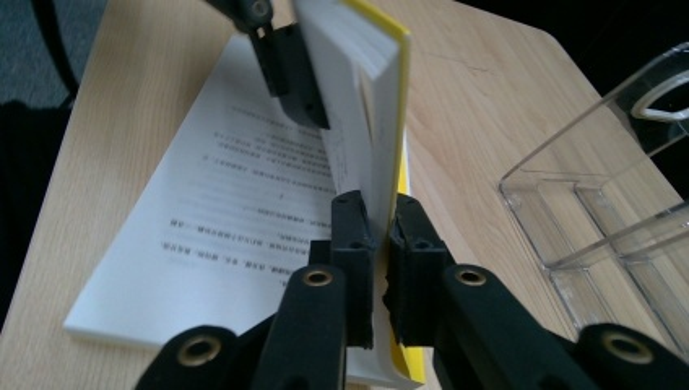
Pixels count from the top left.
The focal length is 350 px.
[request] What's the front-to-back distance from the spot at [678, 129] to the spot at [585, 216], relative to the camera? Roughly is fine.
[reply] 48 millimetres
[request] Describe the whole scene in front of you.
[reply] Your black gripper is closed around part of a book with a yellow cover, holding it upright above white printed pages on a light wood table. Another dark mechanical part reaches in from the top near the book. A clear plastic rack or holder with compartments stands on the right side of the table.
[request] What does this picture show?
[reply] A black gripper is pinching the upright part of a yellow-covered book on a wooden table, with a clear plastic holder off to the right.
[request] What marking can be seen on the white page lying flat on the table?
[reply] It has lines of dark printed text on it.
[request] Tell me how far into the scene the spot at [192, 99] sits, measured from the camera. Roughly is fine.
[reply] 234 millimetres
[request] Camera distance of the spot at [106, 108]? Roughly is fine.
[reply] 207 millimetres
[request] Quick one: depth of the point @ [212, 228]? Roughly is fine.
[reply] 190 millimetres
